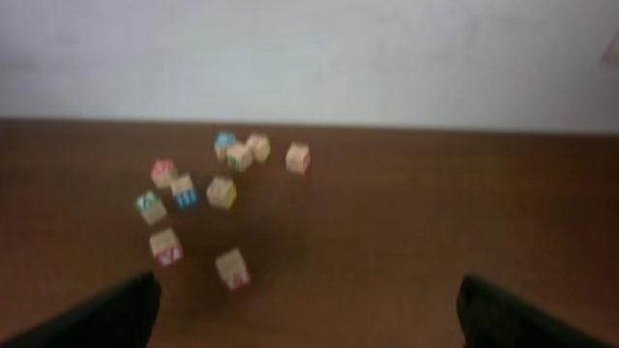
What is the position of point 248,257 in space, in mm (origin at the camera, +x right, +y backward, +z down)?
(-78, -416, 112)

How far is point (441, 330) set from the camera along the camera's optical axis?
335mm

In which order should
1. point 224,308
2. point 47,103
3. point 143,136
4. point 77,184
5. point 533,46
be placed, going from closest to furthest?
point 224,308 < point 533,46 < point 77,184 < point 143,136 < point 47,103

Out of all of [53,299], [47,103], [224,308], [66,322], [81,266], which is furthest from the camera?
[47,103]

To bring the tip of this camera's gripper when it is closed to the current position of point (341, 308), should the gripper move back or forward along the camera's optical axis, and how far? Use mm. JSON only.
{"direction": "forward", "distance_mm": 265}

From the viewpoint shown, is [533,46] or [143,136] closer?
[533,46]

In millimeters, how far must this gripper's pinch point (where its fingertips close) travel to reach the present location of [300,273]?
314

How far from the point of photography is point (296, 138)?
591 millimetres

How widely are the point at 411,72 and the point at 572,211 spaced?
30.7 centimetres

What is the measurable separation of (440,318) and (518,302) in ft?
1.040

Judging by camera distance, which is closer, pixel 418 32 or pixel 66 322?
pixel 66 322

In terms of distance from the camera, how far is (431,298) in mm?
360

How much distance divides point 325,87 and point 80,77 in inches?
19.36

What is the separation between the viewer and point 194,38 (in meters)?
0.530

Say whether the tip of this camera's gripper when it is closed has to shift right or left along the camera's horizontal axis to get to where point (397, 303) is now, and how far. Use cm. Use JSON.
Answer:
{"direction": "right", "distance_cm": 10.4}

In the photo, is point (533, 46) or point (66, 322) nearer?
point (66, 322)

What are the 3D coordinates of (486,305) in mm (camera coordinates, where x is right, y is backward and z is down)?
(46, -80, 34)

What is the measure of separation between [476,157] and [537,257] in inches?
7.48

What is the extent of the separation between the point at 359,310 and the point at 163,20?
53.1 cm

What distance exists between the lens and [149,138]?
0.625m

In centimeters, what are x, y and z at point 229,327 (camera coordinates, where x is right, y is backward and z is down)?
(-8.7, -35.3, 17.5)

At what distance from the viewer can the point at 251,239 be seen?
0.436 m

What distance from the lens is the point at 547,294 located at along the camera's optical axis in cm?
35.4

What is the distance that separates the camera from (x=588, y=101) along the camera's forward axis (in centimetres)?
51.0

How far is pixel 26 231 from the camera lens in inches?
18.70

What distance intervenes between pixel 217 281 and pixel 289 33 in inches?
15.22

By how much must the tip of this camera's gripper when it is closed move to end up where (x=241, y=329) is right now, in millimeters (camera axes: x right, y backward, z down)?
(-73, -257, 141)
